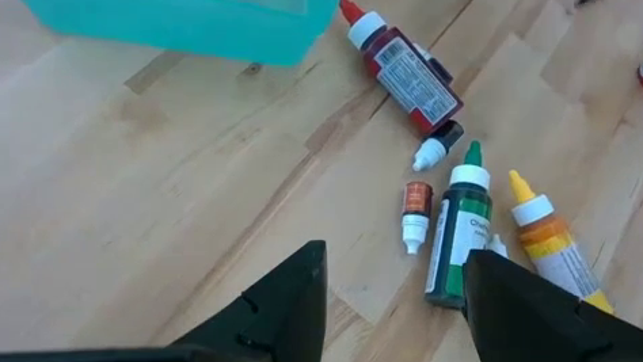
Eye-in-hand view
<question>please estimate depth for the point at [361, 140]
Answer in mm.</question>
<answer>That's 309 mm.</answer>
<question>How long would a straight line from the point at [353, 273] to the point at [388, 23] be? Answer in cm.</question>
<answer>Approximately 19.8 cm.</answer>
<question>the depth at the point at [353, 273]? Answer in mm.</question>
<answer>The point at [353, 273] sits about 279 mm away.</answer>
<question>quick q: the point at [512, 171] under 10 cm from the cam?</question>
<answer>No.</answer>
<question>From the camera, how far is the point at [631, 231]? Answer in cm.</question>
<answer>Its depth is about 34.5 cm.</answer>
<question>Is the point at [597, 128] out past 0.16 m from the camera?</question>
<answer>Yes.</answer>
